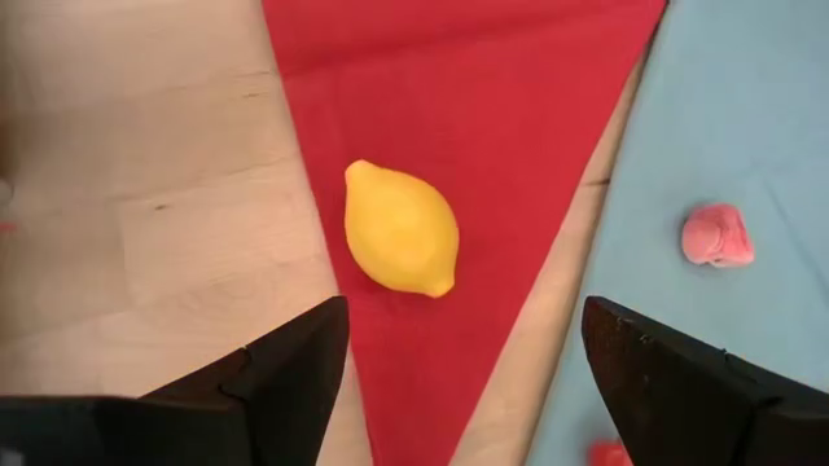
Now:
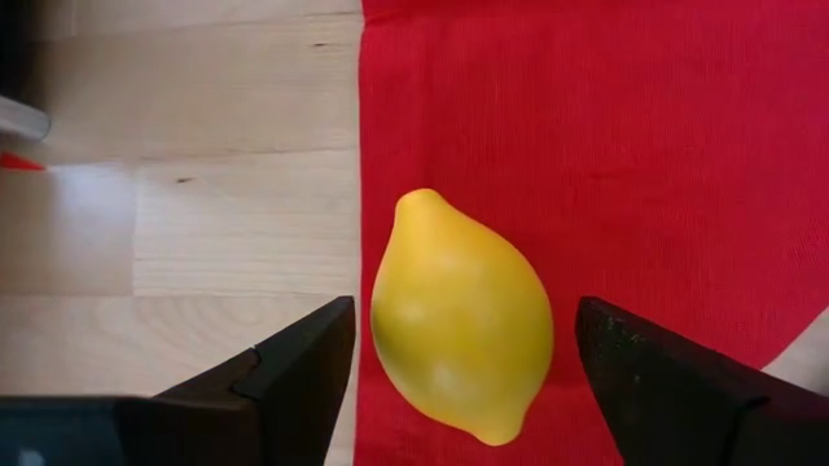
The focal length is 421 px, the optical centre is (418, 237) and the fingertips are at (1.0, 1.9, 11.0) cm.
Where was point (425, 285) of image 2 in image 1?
[377, 209]
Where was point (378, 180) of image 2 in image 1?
[317, 173]
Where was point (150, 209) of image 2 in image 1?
[135, 235]
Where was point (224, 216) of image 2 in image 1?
[203, 225]
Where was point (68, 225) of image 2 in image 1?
[53, 267]
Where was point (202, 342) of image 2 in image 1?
[207, 322]
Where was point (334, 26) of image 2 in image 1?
[258, 82]
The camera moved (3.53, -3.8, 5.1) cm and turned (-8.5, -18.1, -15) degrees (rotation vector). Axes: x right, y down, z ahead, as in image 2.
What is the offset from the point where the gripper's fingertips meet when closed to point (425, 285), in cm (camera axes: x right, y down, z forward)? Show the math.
In image 1: (377, 209)
Lens distortion: small
With the camera's turn undone = (377, 209) rotated by (8.5, 18.1, 15) degrees = (529, 152)
Parallax in y = 152 - 285 = -133 px
Pixels from centre = 152 - 237 = -85 px
Depth = (focal length · move down - pixels from centre · move ahead) / parallax = (421 · (-3.8) - (-85) · 5.1) / (-133) = (-1599.8 - (-433.5)) / (-133) = -1166.3 / (-133) = 8.8 cm
Right of the camera = (x - centre x) · depth / focal length = (425 - 418) · 8.8 / 421 = 0.1 cm
Down from the camera = (y - centre y) · depth / focal length = (285 - 237) · 8.8 / 421 = 1.0 cm
Offset = (right, down, depth) - fingertips = (0.1, 1.0, 8.8) - (1.0, 1.9, 11.0) = (-0.9, -0.9, -2.2) cm
Would closing now pinch that exact spot? maybe
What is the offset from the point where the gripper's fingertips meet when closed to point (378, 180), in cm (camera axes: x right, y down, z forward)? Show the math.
In image 1: (317, 173)
Lens distortion: small
With the camera's turn undone = (317, 173) rotated by (8.5, 18.1, 15) degrees = (478, 102)
Parallax in x = 478 - 378 = 100 px
Pixels from centre = 478 - 418 = 60 px
Depth = (focal length · move right - pixels from centre · move ahead) / parallax = (421 · 3.53 - 60 · 5.1) / 100 = (1486.13 - 306) / 100 = 1180.13 / 100 = 11.8 cm
Right of the camera = (x - centre x) · depth / focal length = (378 - 418) · 11.8 / 421 = -1.1 cm
Down from the camera = (y - centre y) · depth / focal length = (180 - 237) · 11.8 / 421 = -1.6 cm
Offset = (right, down, depth) - fingertips = (-1.1, -1.6, 11.8) - (1.0, 1.9, 11.0) = (-2.1, -3.5, 0.8) cm
Would closing now pinch that exact spot? no
